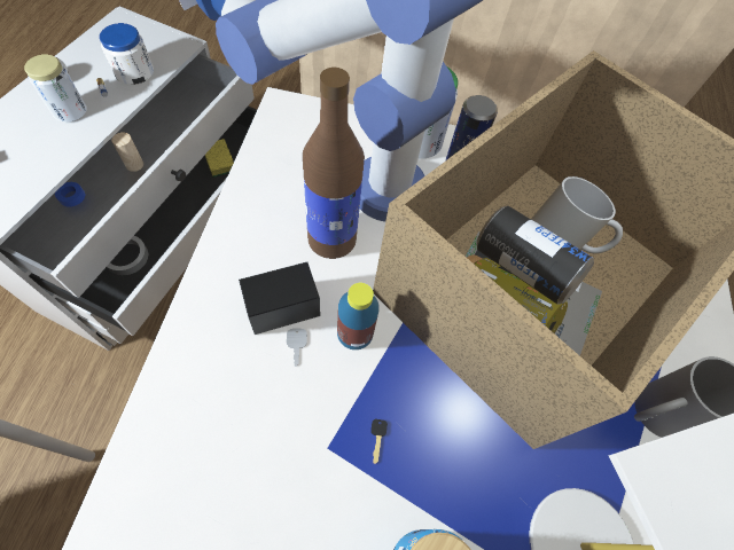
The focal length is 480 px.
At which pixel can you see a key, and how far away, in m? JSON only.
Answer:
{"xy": [296, 342], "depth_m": 0.663}

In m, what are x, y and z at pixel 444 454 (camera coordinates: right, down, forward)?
(0.098, 0.227, 0.609)

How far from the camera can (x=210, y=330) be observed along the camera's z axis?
66.5 centimetres

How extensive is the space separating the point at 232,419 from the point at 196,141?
756mm

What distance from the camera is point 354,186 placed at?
0.60 metres

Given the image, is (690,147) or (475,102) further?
(475,102)

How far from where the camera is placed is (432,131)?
30.56 inches

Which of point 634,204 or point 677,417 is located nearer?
point 677,417

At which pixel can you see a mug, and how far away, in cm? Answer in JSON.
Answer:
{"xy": [576, 220], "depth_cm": 66.8}

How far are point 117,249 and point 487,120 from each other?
802 mm

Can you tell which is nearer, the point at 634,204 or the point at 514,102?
the point at 634,204

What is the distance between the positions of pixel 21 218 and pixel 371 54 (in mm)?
791

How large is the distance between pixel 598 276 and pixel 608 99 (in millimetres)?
261

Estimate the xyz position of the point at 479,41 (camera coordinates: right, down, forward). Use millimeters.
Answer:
(232, -479, 988)

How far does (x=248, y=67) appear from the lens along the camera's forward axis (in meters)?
0.66

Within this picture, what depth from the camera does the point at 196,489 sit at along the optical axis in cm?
57.1

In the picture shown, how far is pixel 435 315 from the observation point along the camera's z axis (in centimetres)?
59.8

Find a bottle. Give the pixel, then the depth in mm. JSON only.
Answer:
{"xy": [357, 316], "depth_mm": 581}

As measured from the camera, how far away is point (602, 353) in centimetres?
67.9

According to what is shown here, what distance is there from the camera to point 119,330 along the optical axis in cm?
125.6
